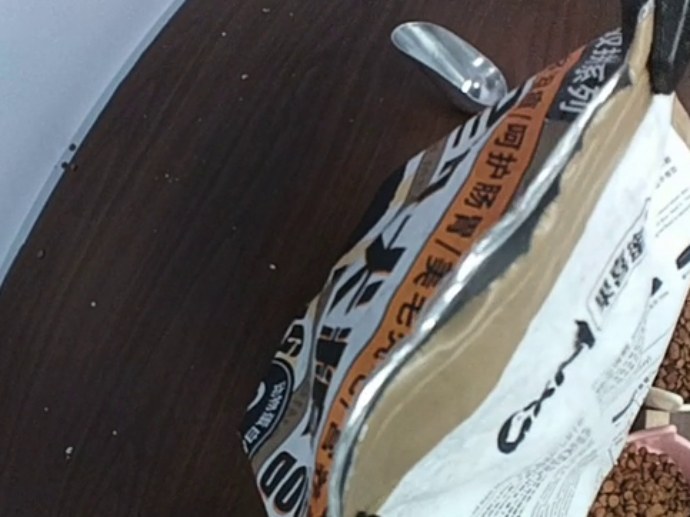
Between point [386, 67] and point [256, 364], which is nearer the lens? Use a full sentence.
Answer:
Comparing point [256, 364] and point [386, 67], the smaller distance from the camera belongs to point [256, 364].
Find the depth of point [70, 70]. [meters] Tell me briefly.
Answer:
Judging by eye, point [70, 70] is 0.474 m from the camera.
In terms of distance from the camera, does point [666, 417] exceed point [12, 484]?
Answer:
No
Point [347, 206] further away than point [407, 12]?
Answer:
No
How far is point [407, 12] away from point [12, 484], in meters? Use a full sentence.
Answer:
Measured point to point, point [407, 12] and point [12, 484] are 0.652 m apart.
How far would I have to move to get from point [386, 67] to point [256, 364] in a straight line, in meters? Tell me briefly.
Answer:
From point [386, 67] to point [256, 364] it is 0.318 m.
Say how far point [347, 206] is from point [666, 417]. [meters] Use a full sentence.
Answer:
The actual distance between point [347, 206] and point [666, 417] is close to 0.306 m.
